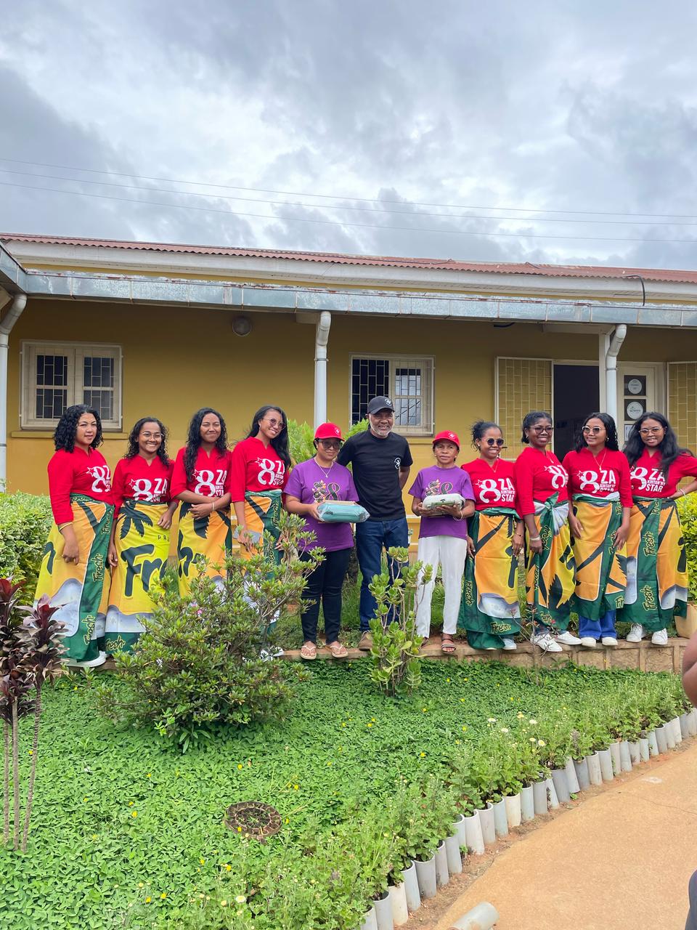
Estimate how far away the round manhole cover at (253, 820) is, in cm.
285.4
